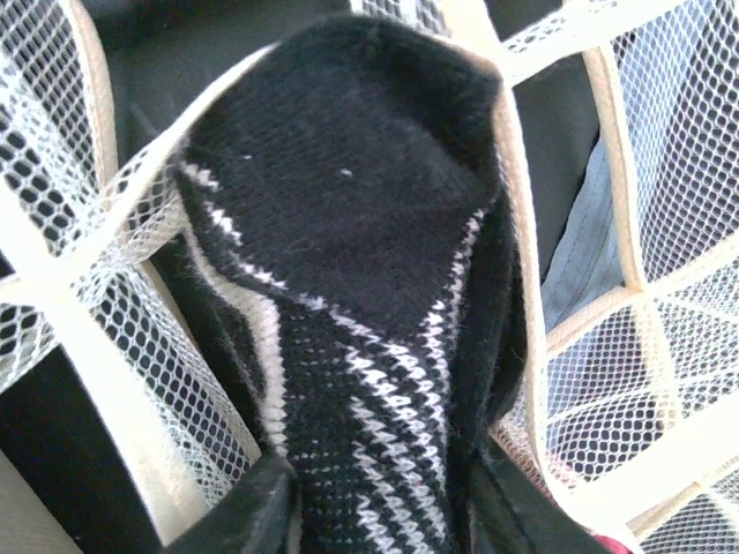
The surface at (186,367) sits 11.6 cm from the camera.
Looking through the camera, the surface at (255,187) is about 7.0 cm away.
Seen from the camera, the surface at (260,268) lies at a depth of 7.0 cm.
